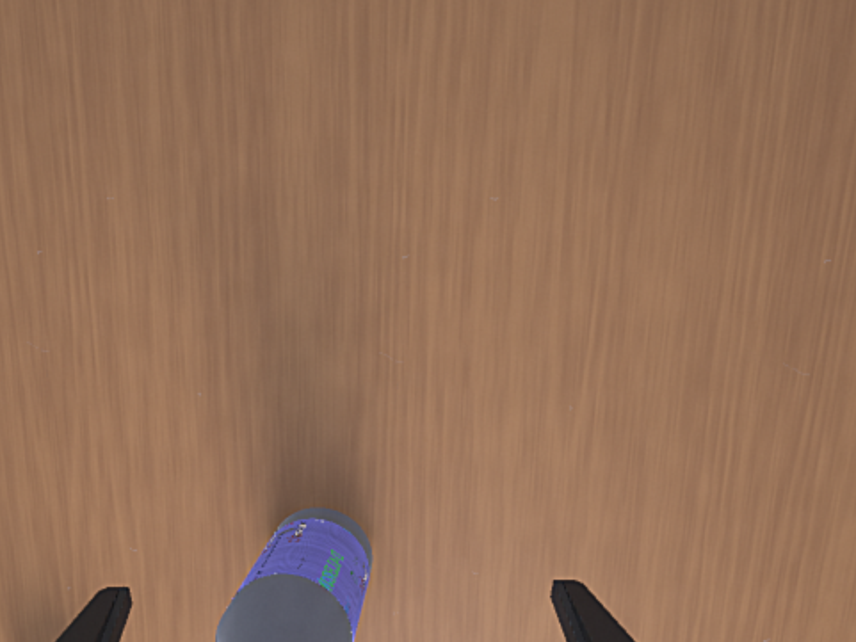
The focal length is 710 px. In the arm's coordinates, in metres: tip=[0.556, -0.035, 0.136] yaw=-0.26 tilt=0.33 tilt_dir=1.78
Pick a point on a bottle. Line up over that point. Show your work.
Bottle: at (289, 628)
Where the gripper would land: (399, 412)
Error right in the image ≈ -0.032 m
Error up in the image ≈ -0.056 m
Image right, in the arm's axes = (cos(yaw), sin(yaw)) = (cos(-0.26), sin(-0.26)) = (0.966, -0.257)
Image up, in the arm's axes = (-sin(yaw), cos(yaw)) = (0.257, 0.966)
Move = error right · image right + error up · image up = -0.032 · (0.966, -0.257) + (-0.056) · (0.257, 0.966) = (-0.045, -0.046) m
Goal = tip + move = (0.556, -0.035) + (-0.045, -0.046) = (0.511, -0.081) m
Length of the move = √((-0.045)² + (-0.046)²) = 0.064 m
Lined up before the move (within 0.02 m)? 0.064 ≥ 0.02, so no
